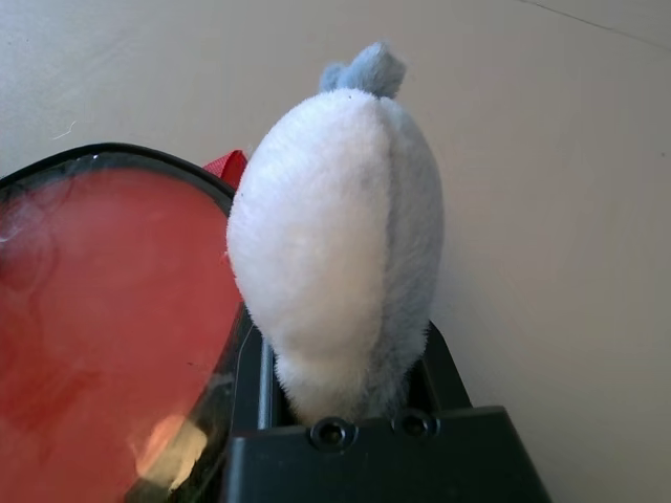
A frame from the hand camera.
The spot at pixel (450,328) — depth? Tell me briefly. Close to 18 cm.
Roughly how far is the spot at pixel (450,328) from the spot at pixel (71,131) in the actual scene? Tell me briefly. Best guess: 24 cm.
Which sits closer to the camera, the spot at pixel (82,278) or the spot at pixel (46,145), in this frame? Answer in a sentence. The spot at pixel (82,278) sits closer.
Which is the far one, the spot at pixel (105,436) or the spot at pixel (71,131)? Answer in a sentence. The spot at pixel (71,131) sits farther back.
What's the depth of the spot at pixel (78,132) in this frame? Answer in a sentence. The spot at pixel (78,132) sits about 24 cm away.
